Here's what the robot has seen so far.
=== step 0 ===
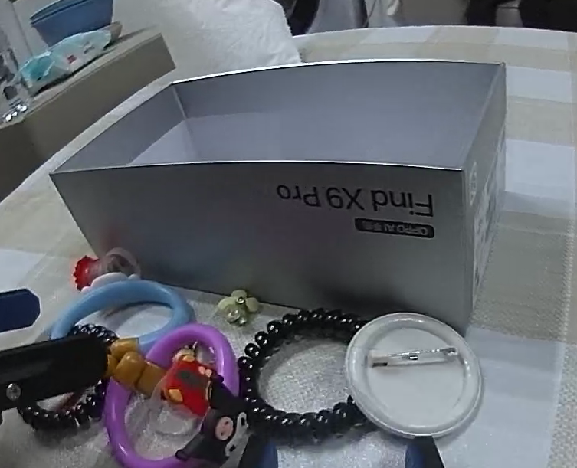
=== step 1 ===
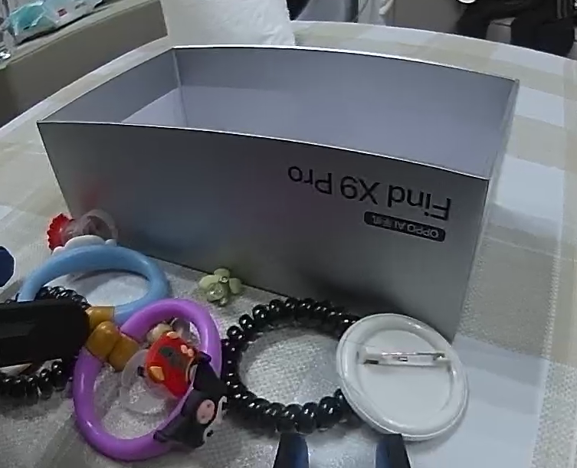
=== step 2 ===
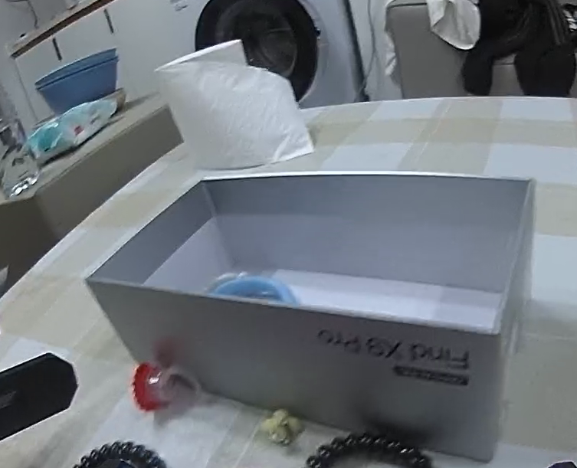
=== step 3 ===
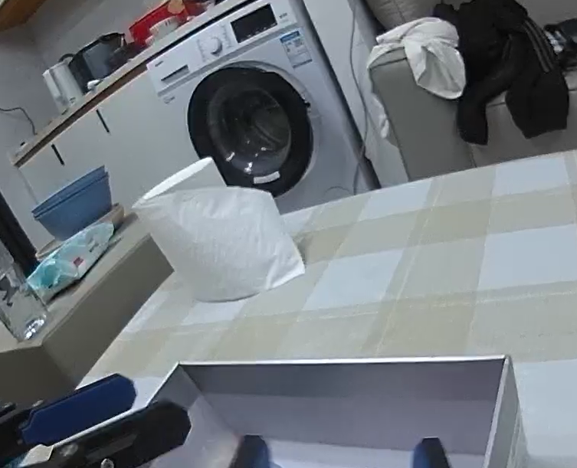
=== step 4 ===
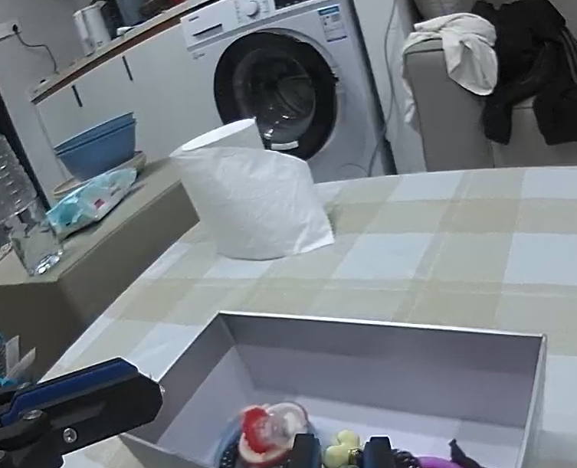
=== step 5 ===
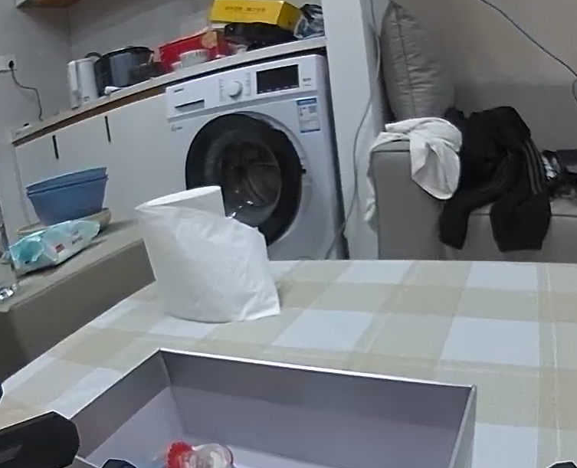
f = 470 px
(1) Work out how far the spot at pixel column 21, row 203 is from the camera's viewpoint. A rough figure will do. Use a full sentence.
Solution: The spot at pixel column 21, row 203 has a depth from the camera of 89 inches.
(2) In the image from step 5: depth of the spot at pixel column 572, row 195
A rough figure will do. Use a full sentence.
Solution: The distance between the camera and the spot at pixel column 572, row 195 comes out to 45 inches.
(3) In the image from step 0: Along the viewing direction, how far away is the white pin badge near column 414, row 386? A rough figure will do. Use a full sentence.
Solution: The camera sees the white pin badge near column 414, row 386 at a depth of 5 inches.
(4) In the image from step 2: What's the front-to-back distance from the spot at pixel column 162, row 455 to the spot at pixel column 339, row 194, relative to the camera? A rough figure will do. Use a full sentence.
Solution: Subtracting the depth of the spot at pixel column 162, row 455 from that of the spot at pixel column 339, row 194 gives 2 inches.
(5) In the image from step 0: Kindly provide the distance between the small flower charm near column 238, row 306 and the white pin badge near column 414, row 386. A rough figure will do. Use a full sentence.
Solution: Measured in 3D, the distance from the small flower charm near column 238, row 306 to the white pin badge near column 414, row 386 is 3 inches.
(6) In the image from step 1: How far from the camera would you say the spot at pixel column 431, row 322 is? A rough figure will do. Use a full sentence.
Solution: The spot at pixel column 431, row 322 sits 6 inches from the camera.
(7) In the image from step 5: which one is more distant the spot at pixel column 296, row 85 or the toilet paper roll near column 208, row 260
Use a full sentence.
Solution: Comparing how far the spot at pixel column 296, row 85 and the toilet paper roll near column 208, row 260 are from the camera, the farther is the spot at pixel column 296, row 85.
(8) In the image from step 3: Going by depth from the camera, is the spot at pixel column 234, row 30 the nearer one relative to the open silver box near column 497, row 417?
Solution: No
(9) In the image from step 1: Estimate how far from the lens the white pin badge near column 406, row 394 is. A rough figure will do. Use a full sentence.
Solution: The range from the camera to the white pin badge near column 406, row 394 is 5 inches.
